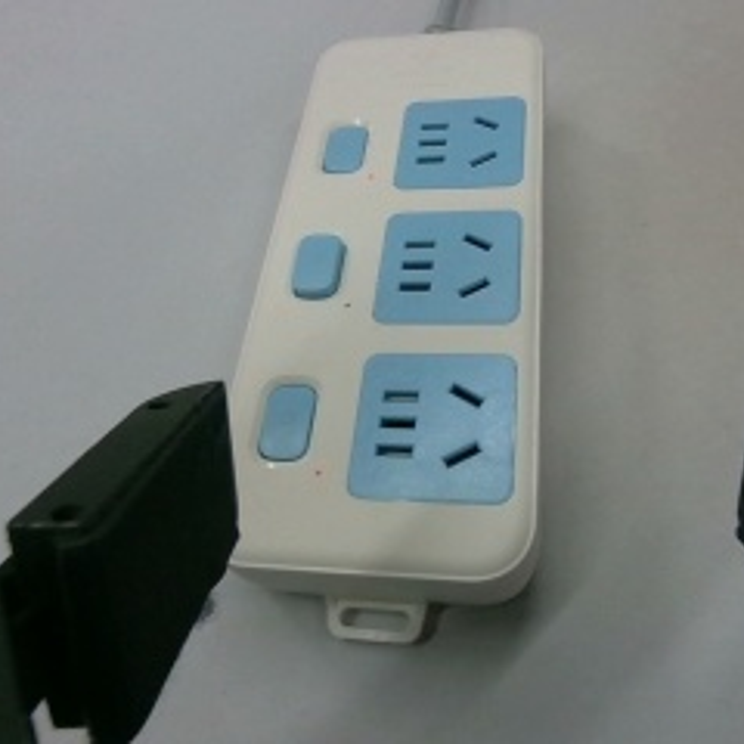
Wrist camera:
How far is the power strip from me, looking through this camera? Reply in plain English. The power strip sits about 0.149m away.
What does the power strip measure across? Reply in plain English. My estimate is 0.069m.
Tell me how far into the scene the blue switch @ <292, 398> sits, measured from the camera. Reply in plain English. Estimated at 0.153m.
